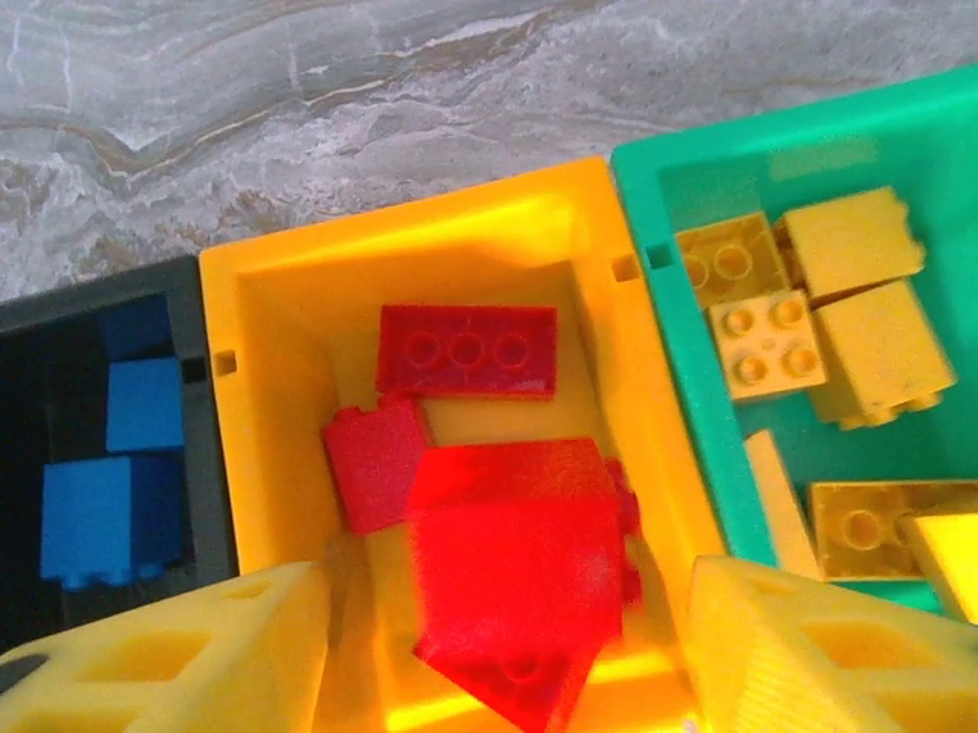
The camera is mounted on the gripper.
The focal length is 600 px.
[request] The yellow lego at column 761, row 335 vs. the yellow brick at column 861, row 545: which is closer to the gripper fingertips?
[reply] The yellow lego.
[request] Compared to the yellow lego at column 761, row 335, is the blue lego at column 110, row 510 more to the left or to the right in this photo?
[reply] Left.
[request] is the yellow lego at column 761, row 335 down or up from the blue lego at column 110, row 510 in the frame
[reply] Up.
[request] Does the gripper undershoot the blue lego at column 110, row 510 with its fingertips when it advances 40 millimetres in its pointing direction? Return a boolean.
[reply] True
